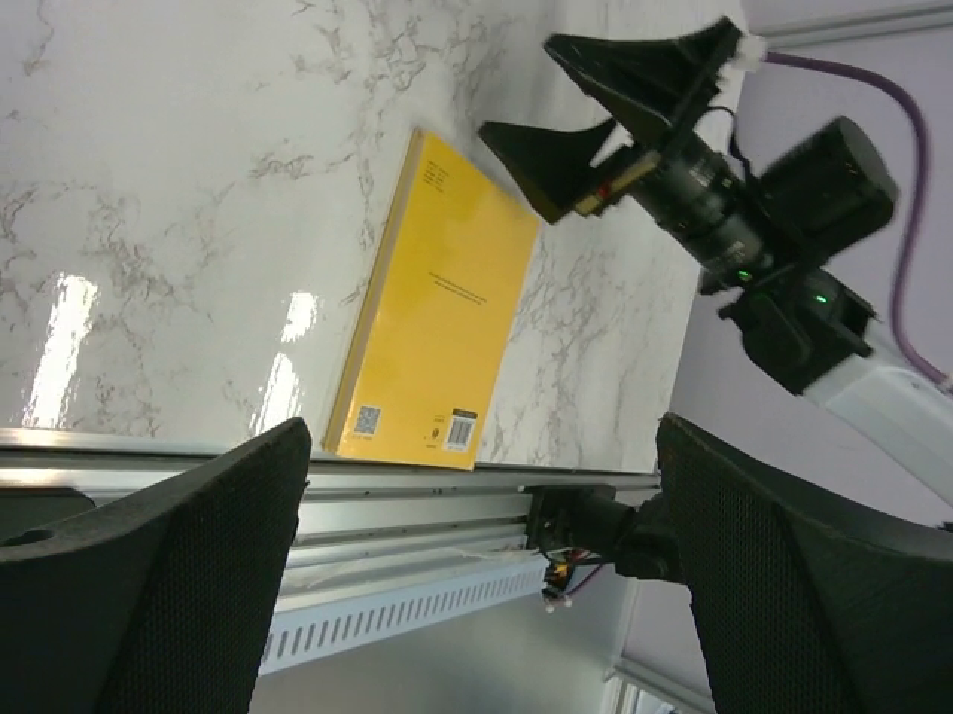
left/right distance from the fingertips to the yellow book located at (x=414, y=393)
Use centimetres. Just about 4.7 cm to the left.
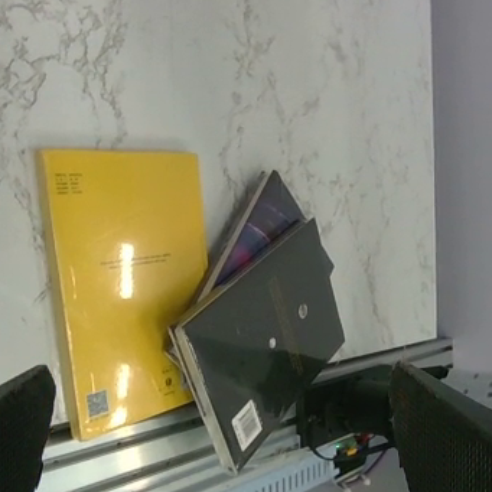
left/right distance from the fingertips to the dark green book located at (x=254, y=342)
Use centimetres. Just about 3.0 cm to the right.
